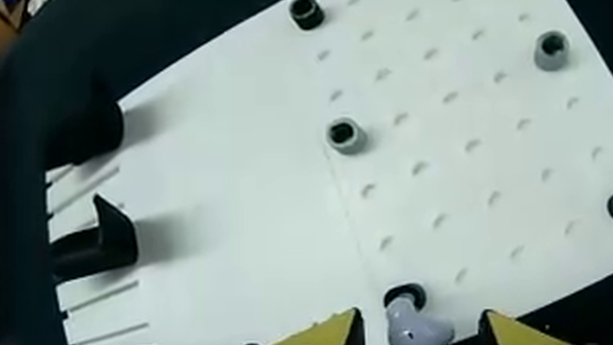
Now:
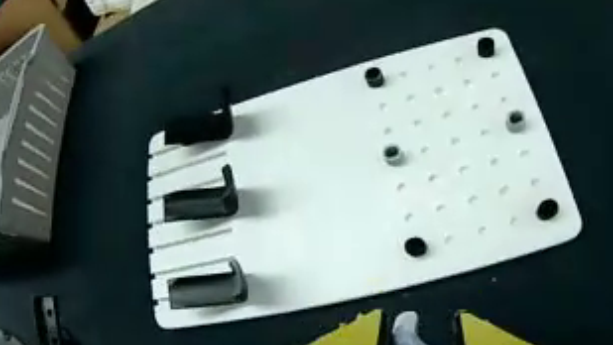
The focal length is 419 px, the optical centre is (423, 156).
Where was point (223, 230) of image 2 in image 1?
[128, 285]
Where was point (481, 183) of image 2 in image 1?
[507, 167]
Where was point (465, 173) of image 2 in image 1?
[477, 153]
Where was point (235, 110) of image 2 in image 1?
[124, 103]
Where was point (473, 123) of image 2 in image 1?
[477, 64]
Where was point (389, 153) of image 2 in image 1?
[340, 134]
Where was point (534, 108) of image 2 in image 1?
[576, 26]
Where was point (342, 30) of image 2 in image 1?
out of view
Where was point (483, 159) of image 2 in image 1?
[503, 124]
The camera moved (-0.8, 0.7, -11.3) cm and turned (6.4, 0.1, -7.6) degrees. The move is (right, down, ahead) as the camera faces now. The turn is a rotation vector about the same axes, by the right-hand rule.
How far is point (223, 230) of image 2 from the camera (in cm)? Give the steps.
Match in image 1: (128, 285)
Lens distortion: too large to triangulate
Estimated depth ≈ 26.2 cm
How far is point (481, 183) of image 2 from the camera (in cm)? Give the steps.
Match in image 1: (507, 167)
Lens distortion: small
Without the rotation = (507, 167) rotated by (-6.4, -0.1, 7.6) degrees = (502, 225)
Shift in y = 225 - 183 = 42 px
Pixels from centre = 225 - 156 = 69 px
Depth = (focal length × move down - pixels from centre × move ahead) / shift = (419 × 0.7 - 69 × (-11.3)) / 42 = (293.3 - (-779.7)) / 42 = 1073 / 42 = 25.5 cm
